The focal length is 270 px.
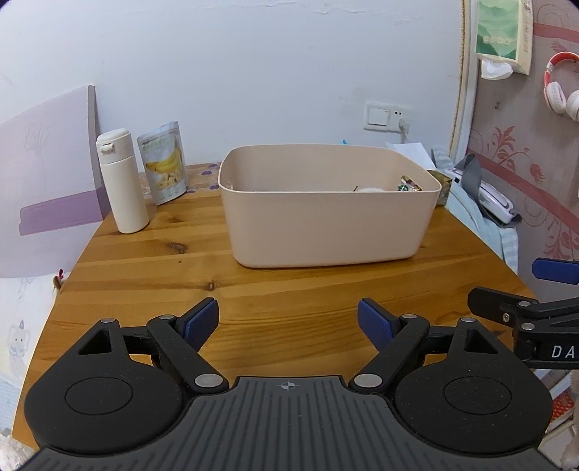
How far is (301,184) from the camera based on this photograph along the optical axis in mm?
481

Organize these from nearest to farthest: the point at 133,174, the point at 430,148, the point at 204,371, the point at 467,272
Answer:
the point at 204,371
the point at 467,272
the point at 133,174
the point at 430,148

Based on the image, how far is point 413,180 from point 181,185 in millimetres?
454

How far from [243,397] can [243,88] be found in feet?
2.380

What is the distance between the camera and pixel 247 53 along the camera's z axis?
1.891ft

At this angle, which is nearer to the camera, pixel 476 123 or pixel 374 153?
pixel 374 153

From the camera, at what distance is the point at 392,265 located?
0.364 m

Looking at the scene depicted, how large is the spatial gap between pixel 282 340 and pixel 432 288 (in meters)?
0.212

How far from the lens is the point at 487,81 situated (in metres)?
0.603

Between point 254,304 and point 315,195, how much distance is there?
0.463ft

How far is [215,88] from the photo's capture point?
24.11 inches

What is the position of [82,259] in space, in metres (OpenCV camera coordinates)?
(-0.347, 0.038, 0.357)

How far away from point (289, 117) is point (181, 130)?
30.2cm

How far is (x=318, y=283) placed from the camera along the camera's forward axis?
1.095 ft

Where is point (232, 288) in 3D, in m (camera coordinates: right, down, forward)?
(-0.069, 0.063, 0.325)

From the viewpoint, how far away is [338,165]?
1.536 ft

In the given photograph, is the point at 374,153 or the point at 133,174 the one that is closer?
the point at 133,174

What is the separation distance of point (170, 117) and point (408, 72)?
2.367 ft

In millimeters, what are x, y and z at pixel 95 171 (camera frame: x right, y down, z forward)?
(-514, -176, 572)

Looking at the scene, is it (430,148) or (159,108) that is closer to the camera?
(159,108)

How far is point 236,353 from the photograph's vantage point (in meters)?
0.248

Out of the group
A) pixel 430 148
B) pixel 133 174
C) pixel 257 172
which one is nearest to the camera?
pixel 133 174

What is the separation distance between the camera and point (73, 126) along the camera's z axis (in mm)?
498
